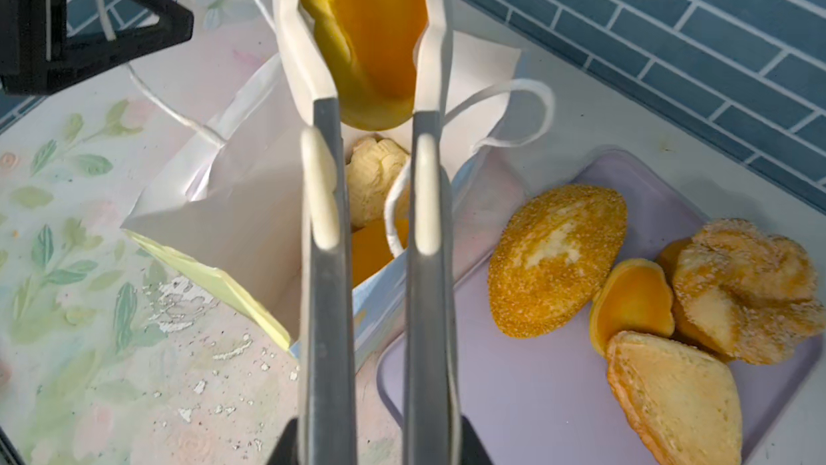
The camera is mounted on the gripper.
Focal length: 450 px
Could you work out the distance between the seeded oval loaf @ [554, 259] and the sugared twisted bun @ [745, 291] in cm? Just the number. 16.9
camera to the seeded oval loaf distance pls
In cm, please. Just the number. 41.9
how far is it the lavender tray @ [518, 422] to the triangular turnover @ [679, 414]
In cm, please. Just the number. 13.4
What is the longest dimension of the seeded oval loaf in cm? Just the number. 15.7
